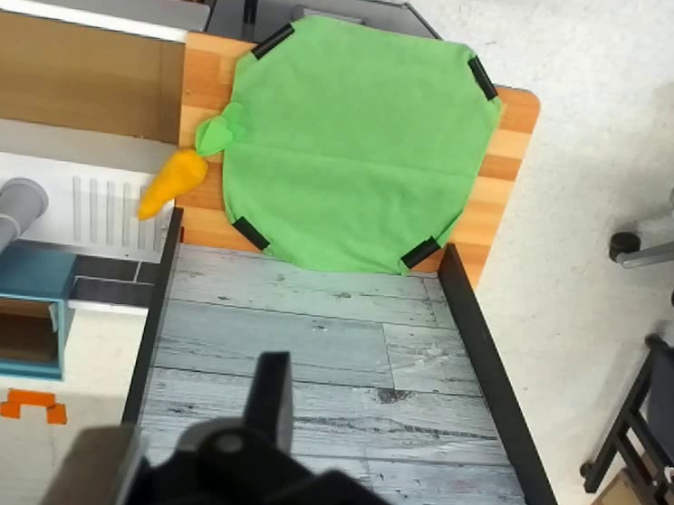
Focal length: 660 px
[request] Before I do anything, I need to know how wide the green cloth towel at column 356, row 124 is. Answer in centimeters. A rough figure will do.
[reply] About 31 cm.
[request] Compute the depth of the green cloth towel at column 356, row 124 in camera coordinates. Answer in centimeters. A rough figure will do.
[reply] About 75 cm.
